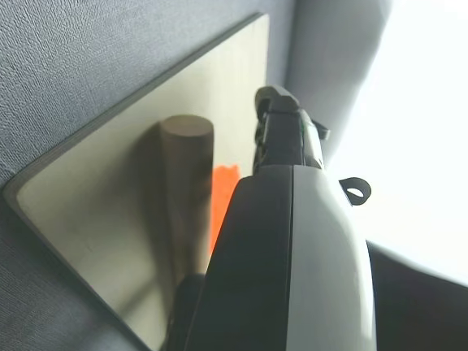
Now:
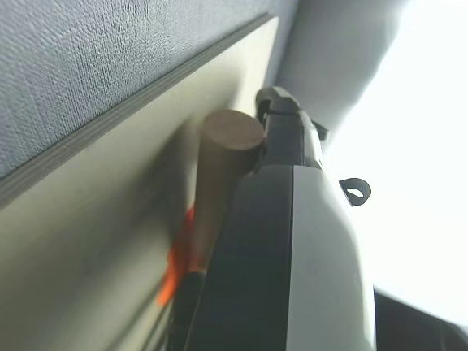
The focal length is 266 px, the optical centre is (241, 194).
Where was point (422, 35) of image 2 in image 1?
[417, 7]
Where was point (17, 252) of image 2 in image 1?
[84, 173]
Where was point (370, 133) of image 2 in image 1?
[383, 109]
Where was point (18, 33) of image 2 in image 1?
[77, 54]
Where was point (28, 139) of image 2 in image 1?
[86, 111]
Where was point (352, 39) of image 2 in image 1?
[349, 24]
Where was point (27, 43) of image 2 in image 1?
[82, 58]
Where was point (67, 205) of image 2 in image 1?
[110, 152]
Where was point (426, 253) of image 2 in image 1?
[464, 226]
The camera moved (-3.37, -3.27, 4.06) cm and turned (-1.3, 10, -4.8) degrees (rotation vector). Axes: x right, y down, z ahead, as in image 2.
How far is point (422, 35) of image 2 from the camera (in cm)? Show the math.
Match in image 1: (417, 7)
Lens distortion: small
Corrected for the turn = (417, 7) rotated by (1.3, -10, 4.8) degrees = (372, 29)
Parallax in x = 372 - 422 = -50 px
Pixels from centre = 372 - 241 = 131 px
Depth = (focal length * move right - pixels from centre * move ahead) / parallax = (266 * (-3.37) - 131 * 4.06) / (-50) = (-896.42 - 531.86) / (-50) = -1428.28 / (-50) = 28.6 cm
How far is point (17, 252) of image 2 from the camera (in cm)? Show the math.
Match in image 1: (84, 173)
Lens distortion: small
Corrected for the turn = (84, 173) rotated by (1.3, -10, 4.8) degrees = (16, 147)
Parallax in y = 147 - 252 = -105 px
Pixels from centre = 147 - 194 = -47 px
Depth = (focal length * move down - pixels from centre * move ahead) / parallax = (266 * (-3.27) - (-47) * 4.06) / (-105) = (-869.82 - (-190.82)) / (-105) = -679 / (-105) = 6.5 cm
